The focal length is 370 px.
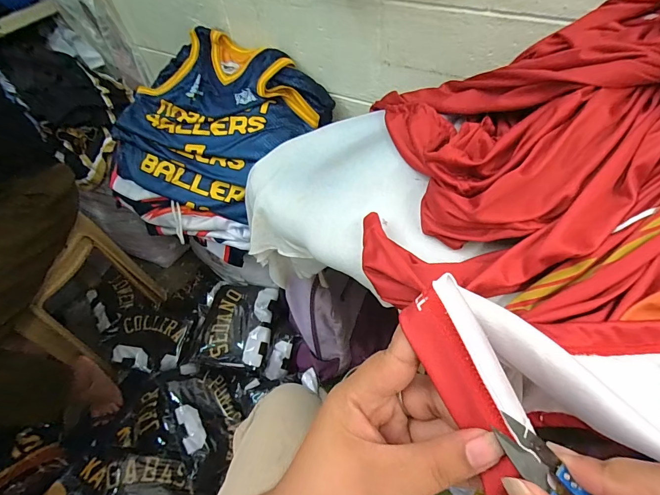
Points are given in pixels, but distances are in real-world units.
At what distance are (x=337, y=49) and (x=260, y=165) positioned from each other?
1.100 ft

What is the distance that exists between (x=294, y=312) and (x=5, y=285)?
553 mm

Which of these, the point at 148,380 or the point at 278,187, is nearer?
the point at 278,187

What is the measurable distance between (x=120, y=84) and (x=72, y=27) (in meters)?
0.197

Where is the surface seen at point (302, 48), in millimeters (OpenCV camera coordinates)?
(-60, -437, 803)

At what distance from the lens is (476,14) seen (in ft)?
1.928

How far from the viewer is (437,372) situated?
0.181 meters

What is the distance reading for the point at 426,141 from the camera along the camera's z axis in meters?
0.423

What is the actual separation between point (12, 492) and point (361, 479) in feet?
3.608

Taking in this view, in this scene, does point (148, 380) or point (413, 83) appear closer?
point (413, 83)

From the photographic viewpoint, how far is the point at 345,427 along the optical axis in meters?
0.188

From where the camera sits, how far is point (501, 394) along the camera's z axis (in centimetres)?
17.0

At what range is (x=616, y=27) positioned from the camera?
36.3cm

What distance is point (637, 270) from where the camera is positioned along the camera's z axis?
0.896 ft

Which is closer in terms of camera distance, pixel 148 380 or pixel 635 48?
pixel 635 48

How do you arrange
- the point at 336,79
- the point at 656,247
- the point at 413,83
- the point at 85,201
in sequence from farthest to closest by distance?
the point at 85,201, the point at 336,79, the point at 413,83, the point at 656,247

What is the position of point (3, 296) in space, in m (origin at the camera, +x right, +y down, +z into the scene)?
(-0.604, 0.091, 0.678)

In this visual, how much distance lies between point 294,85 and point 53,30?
2.738ft

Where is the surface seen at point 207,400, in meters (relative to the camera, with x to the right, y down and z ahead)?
(-0.310, 0.389, 0.929)

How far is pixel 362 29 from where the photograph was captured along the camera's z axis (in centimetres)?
70.3

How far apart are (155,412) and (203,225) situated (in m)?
0.510

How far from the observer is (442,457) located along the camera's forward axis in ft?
0.552

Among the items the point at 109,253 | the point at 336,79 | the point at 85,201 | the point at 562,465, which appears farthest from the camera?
the point at 85,201
